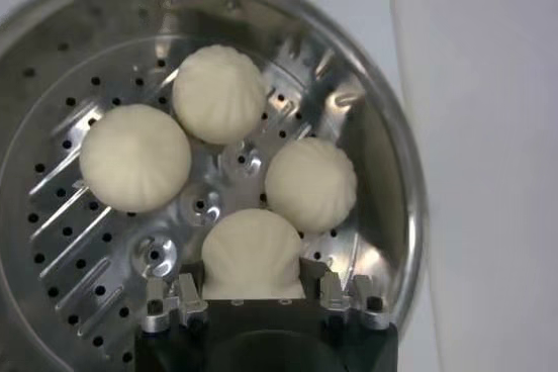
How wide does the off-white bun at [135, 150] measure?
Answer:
7.3 centimeters
